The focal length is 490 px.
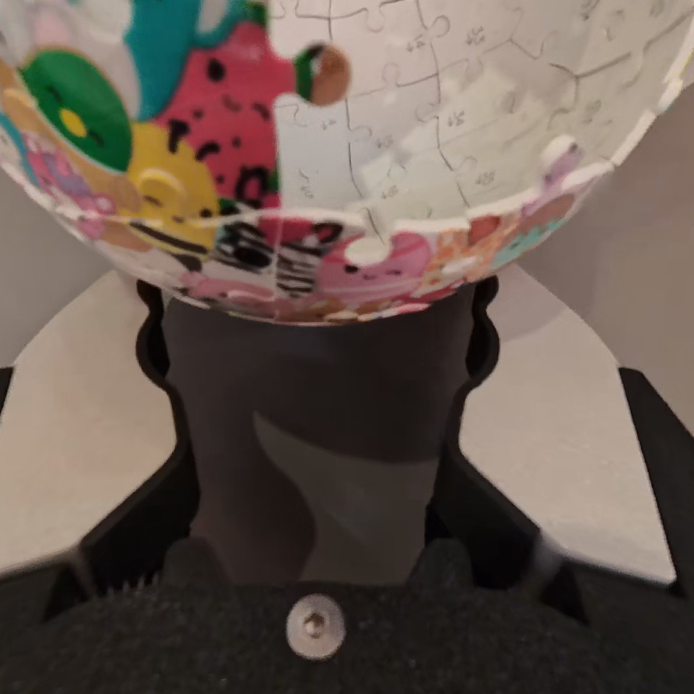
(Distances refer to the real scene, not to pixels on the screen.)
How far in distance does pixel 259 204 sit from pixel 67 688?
0.050 m

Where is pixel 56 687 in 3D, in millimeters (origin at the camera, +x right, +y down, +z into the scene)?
(-27, 31, 48)

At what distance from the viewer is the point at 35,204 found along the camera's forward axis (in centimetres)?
15.6

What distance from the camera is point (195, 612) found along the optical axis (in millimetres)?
53

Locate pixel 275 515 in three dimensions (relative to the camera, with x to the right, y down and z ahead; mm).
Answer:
(-22, 47, 146)

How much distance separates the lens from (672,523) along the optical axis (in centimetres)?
6.8

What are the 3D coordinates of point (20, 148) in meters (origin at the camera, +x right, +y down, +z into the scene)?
(-0.041, -0.025, 0.056)

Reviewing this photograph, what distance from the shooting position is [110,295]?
10.1 centimetres

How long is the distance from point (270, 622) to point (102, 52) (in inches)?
2.34

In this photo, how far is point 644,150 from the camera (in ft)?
0.501

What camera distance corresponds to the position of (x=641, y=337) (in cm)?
14.7

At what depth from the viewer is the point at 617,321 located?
5.83 inches

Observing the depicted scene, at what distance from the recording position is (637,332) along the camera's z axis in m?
0.148

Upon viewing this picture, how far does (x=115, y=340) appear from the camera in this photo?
0.091 m
